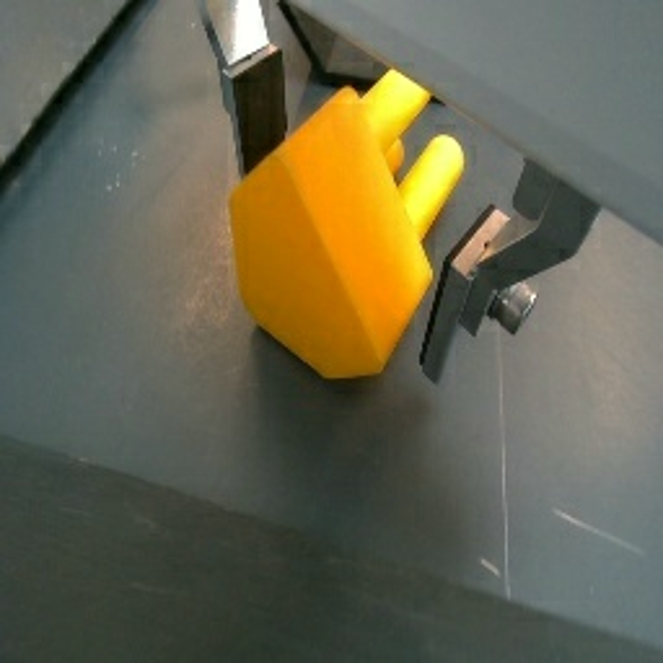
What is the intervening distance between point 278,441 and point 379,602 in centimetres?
5.8

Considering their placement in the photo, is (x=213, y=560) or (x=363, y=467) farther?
(x=363, y=467)

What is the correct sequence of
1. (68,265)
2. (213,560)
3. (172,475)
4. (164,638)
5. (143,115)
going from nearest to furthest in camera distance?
(164,638) < (213,560) < (172,475) < (68,265) < (143,115)

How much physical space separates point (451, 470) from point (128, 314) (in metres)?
0.141

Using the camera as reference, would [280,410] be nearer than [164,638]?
No

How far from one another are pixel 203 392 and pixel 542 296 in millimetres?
150

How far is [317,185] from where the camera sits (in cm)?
12.1

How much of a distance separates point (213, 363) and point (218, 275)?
0.036 m

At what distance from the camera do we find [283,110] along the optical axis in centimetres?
15.2

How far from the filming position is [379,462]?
0.482 ft

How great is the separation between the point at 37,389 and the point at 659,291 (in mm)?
269

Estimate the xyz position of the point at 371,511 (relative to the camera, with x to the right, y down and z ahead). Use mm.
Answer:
(16, 47, 139)

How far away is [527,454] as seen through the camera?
14.8 centimetres

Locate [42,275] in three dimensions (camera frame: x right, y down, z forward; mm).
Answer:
(-129, -19, 184)

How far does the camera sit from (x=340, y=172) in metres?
0.127

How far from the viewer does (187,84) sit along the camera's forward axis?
0.830 ft

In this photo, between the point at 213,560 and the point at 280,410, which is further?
the point at 280,410

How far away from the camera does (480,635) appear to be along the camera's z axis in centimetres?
10.4

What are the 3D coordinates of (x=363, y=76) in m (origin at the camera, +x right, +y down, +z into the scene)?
(0.024, -0.117, 0.246)

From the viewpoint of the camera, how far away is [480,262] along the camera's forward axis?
10.6cm

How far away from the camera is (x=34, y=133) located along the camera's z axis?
22.3cm

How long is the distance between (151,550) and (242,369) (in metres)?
0.067

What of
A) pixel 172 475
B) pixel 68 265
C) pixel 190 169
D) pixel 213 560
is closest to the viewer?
pixel 213 560
